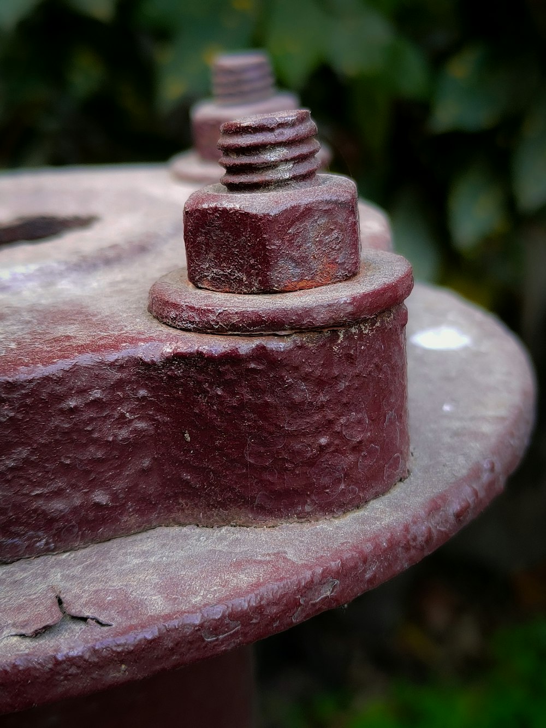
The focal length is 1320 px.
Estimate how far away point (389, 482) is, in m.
0.220
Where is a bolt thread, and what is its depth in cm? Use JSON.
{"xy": [268, 151], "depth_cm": 21.1}
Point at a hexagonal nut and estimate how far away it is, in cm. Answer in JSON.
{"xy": [273, 237], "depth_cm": 20.6}
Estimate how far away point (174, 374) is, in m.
0.206
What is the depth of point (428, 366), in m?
0.267
